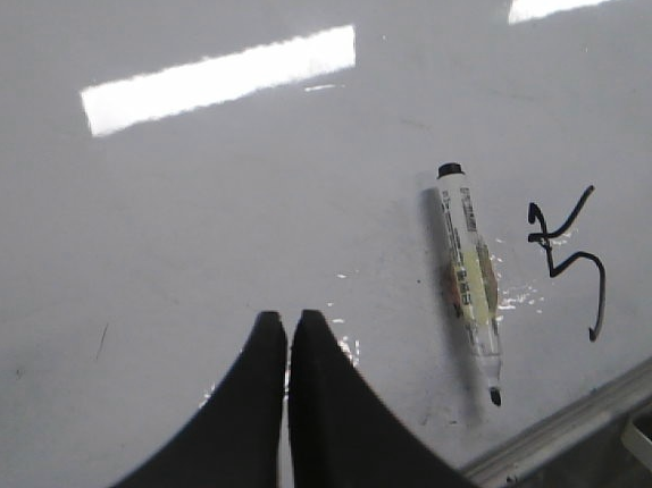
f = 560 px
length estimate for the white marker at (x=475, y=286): 13.0 cm.
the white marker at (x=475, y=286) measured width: 2.5 cm.
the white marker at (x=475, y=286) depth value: 30.8 cm.
